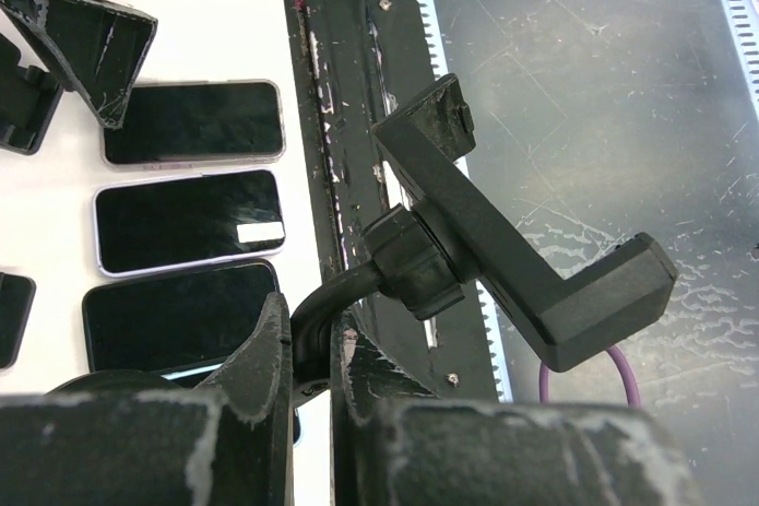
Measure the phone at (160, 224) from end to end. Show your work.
Actual size ≈ 14.7 cm
Edges: (96, 234), (280, 208)
Size in pixels = √((280 - 96)² + (234 - 208)²) = 186 px
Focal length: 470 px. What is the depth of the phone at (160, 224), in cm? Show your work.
Distance = focal length × actual size / size in pixels = 470 × 14.7 / 186 = 37.1 cm
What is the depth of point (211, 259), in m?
0.378
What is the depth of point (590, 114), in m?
0.464
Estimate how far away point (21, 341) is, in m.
0.355
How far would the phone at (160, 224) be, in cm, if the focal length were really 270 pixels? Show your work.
Distance = focal length × actual size / size in pixels = 270 × 14.7 / 186 = 21.3 cm
